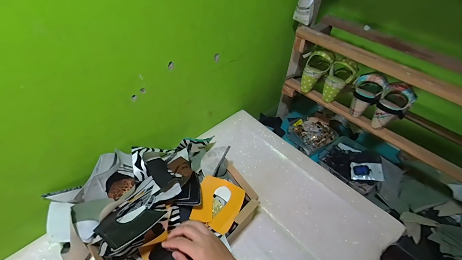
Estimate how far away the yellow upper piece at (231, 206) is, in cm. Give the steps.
Edges: (231, 182), (209, 227)
Real size parallel to the image plane ≈ 12.3 cm
Size in the image = sqrt((231 - 209)^2 + (227 - 182)^2) = 50 px
Focal length ≈ 240 px
Distance from the camera = focal length * real size / size in the image = 240 * 12.3 / 50 = 59.0 cm
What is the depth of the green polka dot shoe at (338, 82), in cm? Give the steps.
Edges: (349, 58), (328, 103)
Real size parallel to the image plane ≈ 15.9 cm
Size in the image = sqrt((349 - 328)^2 + (103 - 58)^2) = 50 px
Distance from the camera = focal length * real size / size in the image = 240 * 15.9 / 50 = 76.3 cm
